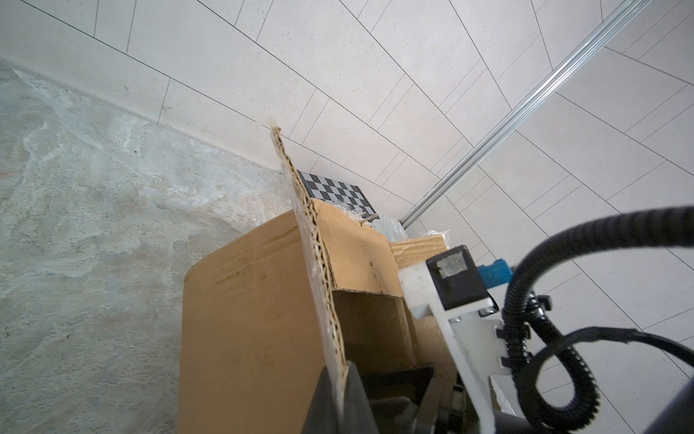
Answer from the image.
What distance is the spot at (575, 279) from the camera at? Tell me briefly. Around 63.6 cm.
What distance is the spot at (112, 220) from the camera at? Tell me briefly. Around 29.0 cm.
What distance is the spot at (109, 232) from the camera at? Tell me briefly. Around 28.0 cm.
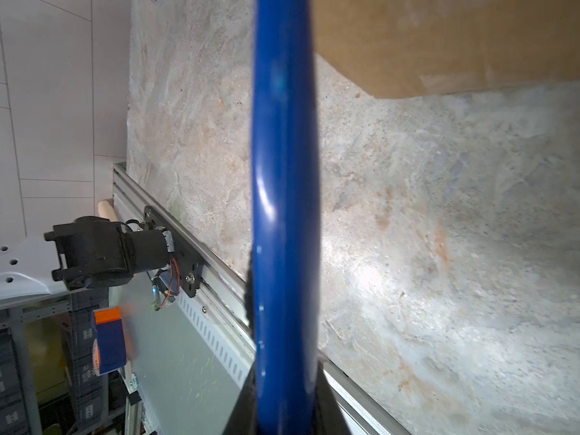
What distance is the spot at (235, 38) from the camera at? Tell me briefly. Around 28.7 cm.
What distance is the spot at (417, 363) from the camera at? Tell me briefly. Around 18.1 cm.
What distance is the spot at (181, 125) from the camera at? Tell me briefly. Around 37.6 cm.
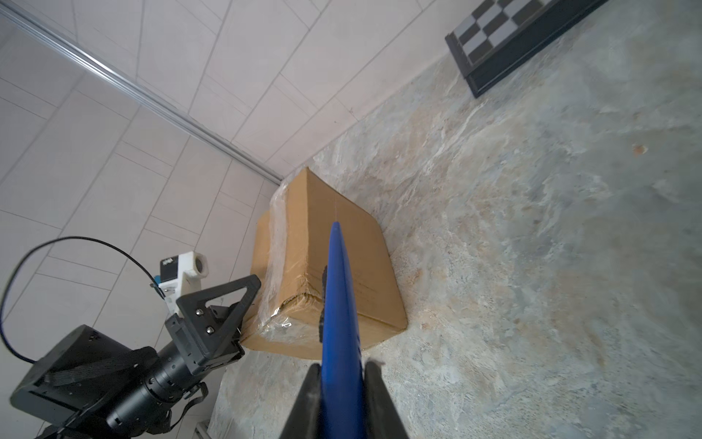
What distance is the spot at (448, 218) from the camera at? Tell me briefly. Around 31.9 cm.
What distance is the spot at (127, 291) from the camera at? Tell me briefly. Around 61.6 cm.
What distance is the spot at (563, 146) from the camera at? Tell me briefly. Around 25.1 cm.
